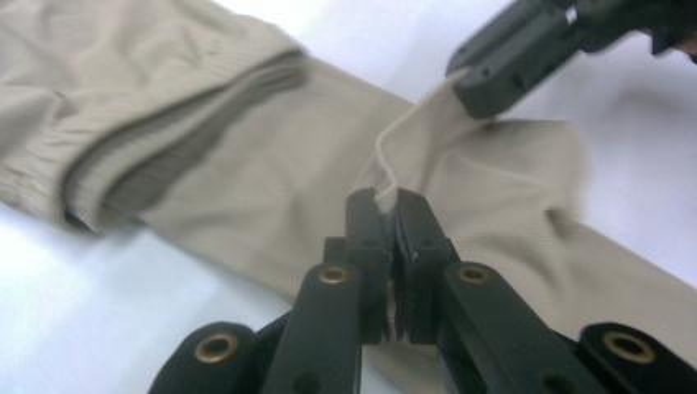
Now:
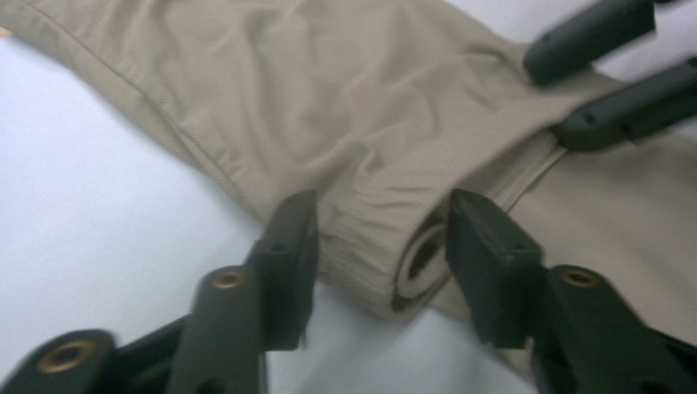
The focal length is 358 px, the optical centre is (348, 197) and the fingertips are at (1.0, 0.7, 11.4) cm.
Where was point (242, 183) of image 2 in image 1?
out of view
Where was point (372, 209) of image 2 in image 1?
[48, 147]
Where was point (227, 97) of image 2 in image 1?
out of view
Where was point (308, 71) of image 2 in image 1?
[36, 45]
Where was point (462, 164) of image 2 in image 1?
[130, 112]
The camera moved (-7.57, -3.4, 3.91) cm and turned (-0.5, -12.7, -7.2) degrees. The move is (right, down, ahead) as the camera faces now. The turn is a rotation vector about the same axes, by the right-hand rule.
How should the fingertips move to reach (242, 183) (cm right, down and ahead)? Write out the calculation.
In image 1: out of view, so can't triangulate
Depth by eye ≈ 12.2 cm
Right of the camera = (x - centre x) · depth / focal length = (242 - 348) · 12.2 / 358 = -3.6 cm
Down from the camera = (y - centre y) · depth / focal length = (183 - 197) · 12.2 / 358 = -0.5 cm
Offset = (right, down, depth) - fingertips = (-3.6, -0.5, 12.2) - (1.0, 0.7, 11.4) = (-4.6, -1.2, 0.8) cm
Between the fingers? maybe
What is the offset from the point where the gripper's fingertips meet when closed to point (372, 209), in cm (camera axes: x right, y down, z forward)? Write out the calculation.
In image 1: (48, 147)
Lens distortion: small
With the camera's turn undone = (48, 147) rotated by (0.5, 12.7, 7.2) degrees = (170, 123)
Parallax in x = 170 - 372 = -202 px
Pixels from centre = 170 - 348 = -178 px
Depth = (focal length · move right - pixels from centre · move ahead) / parallax = (358 · (-7.57) - (-178) · 3.91) / (-202) = (-2710.06 - (-695.98)) / (-202) = -2014.08 / (-202) = 10.0 cm
Right of the camera = (x - centre x) · depth / focal length = (372 - 348) · 10.0 / 358 = 0.7 cm
Down from the camera = (y - centre y) · depth / focal length = (209 - 197) · 10.0 / 358 = 0.3 cm
Offset = (right, down, depth) - fingertips = (0.7, 0.3, 10.0) - (1.0, 0.7, 11.4) = (-0.3, -0.4, -1.4) cm
Between the fingers? yes
